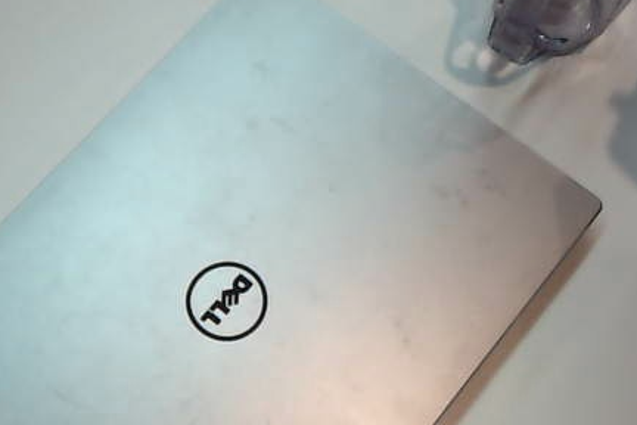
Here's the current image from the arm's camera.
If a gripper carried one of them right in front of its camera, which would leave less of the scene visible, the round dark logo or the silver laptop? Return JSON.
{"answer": "the silver laptop"}

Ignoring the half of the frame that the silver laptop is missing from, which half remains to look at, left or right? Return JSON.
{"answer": "left"}

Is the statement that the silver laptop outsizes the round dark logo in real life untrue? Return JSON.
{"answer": "no"}

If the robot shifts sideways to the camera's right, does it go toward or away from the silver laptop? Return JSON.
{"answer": "away from"}

